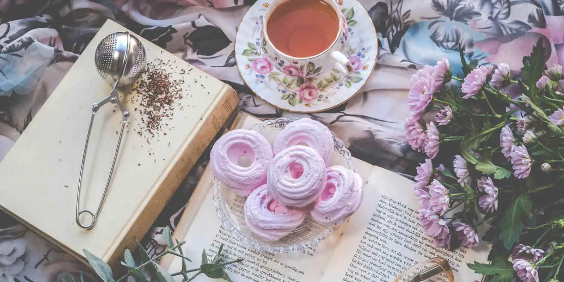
(1) Does the glass cake stand fit in 30 centimeters of space side to side?
Solution: Yes.
(2) depth of the glass cake stand
Solution: 72 centimeters.
(3) Find the true width of the pink meringue cookie at pixel column 232, row 156.
Solution: 6 centimeters.
(4) How long is the metal tea infuser ball in actual size?
Solution: 19 centimeters.
(5) length the pink flower at pixel column 421, row 96 please
Solution: 4 centimeters.
